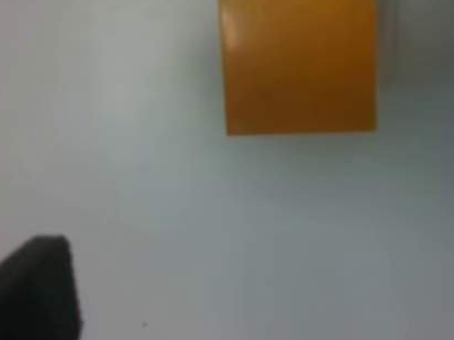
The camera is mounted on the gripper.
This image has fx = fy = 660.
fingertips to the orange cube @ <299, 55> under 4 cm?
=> no
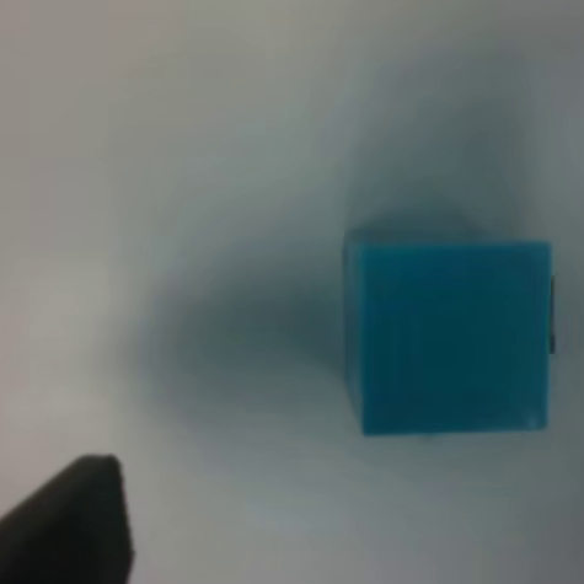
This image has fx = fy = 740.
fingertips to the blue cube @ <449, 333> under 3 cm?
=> no
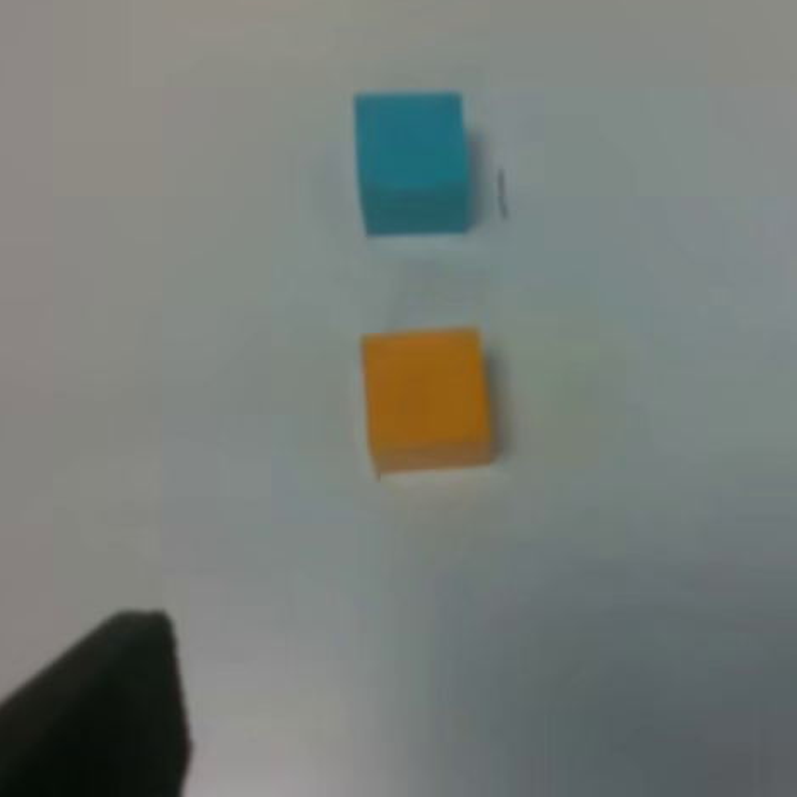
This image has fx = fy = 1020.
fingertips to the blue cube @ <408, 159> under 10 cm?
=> no
